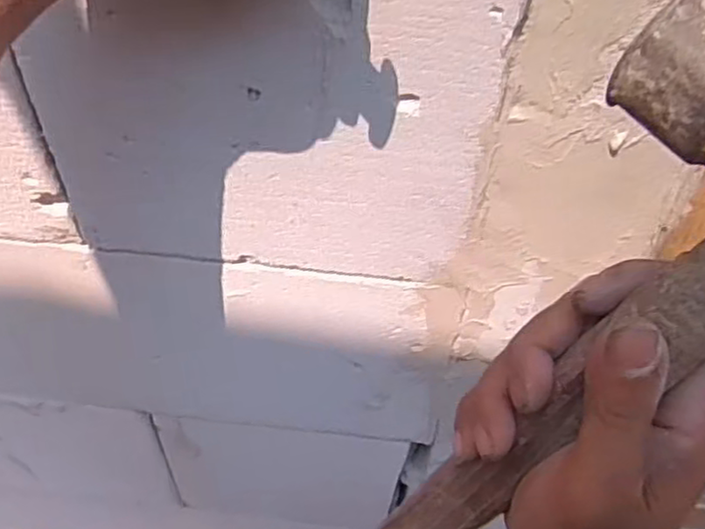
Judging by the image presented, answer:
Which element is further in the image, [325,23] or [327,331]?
[327,331]

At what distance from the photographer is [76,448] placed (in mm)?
664

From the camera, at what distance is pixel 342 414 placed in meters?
0.569

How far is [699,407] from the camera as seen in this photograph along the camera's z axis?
21.1 cm

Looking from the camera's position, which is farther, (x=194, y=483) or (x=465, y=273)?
(x=194, y=483)

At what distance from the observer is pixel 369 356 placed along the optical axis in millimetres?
505

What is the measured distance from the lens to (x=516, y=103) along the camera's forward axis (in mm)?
357

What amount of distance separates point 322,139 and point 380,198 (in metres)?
0.048

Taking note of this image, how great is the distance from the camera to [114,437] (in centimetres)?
63.9

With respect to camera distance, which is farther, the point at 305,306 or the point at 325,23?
the point at 305,306

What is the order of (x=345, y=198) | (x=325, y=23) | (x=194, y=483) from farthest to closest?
(x=194, y=483) → (x=345, y=198) → (x=325, y=23)

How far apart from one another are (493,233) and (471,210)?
0.023 metres

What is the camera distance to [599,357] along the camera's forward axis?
0.210 m

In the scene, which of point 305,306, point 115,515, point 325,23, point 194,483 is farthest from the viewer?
point 115,515

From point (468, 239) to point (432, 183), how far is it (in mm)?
46

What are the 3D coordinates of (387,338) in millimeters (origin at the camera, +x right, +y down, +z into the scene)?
(25, 55, 489)

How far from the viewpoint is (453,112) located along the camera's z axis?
0.361 metres

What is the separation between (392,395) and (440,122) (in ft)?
0.798

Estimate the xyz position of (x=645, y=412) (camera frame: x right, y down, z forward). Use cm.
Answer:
(9.1, 4.6, 20.9)

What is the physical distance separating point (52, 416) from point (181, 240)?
11.04 inches

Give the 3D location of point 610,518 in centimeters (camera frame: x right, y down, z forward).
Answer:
(8.3, 8.2, 21.3)

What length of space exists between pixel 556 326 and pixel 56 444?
0.572 m

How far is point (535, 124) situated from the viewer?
36.3 centimetres
